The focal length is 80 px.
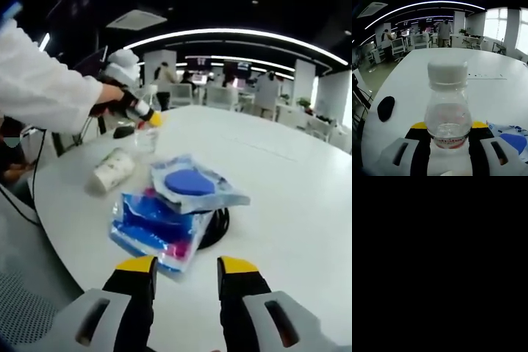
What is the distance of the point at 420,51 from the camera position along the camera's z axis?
71.3cm

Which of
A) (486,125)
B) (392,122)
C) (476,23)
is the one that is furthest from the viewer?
(476,23)

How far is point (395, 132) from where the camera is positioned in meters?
0.174

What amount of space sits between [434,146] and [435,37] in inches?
126.15

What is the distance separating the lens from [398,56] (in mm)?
2579

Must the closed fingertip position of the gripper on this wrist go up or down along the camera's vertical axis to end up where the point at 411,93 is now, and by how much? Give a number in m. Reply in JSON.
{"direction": "up", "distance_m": 0.027}

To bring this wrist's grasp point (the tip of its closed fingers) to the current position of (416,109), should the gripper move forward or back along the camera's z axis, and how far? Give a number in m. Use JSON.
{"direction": "forward", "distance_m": 0.114}

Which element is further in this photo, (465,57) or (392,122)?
(465,57)

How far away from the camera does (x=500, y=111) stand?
0.202m

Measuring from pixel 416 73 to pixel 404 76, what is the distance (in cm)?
6.8

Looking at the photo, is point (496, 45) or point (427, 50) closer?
point (427, 50)

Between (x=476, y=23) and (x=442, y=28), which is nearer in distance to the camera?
(x=442, y=28)

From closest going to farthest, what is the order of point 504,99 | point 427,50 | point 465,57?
point 504,99 → point 465,57 → point 427,50

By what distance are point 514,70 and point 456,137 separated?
0.776 meters

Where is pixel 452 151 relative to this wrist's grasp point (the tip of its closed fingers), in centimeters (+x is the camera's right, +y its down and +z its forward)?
(1.2, 10.5, 1.5)

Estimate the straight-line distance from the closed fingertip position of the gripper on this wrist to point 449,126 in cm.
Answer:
5.3

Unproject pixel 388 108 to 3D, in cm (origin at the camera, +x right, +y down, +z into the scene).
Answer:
(-17.9, 6.9, 21.7)

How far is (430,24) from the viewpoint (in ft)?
7.278

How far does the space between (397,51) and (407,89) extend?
2.561 meters

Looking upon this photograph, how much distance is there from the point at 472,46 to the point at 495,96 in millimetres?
2684

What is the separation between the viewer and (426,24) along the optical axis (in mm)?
2118

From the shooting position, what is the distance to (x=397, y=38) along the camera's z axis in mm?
1922

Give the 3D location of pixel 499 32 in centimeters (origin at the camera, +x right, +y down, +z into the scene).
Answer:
(246.0, -243.9, 193.5)

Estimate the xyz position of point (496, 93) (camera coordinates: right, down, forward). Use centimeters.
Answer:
(23.7, 2.5, 26.5)

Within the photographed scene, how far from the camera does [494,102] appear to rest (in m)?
0.232

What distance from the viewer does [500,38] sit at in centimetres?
201.3

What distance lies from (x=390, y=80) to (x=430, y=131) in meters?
0.409
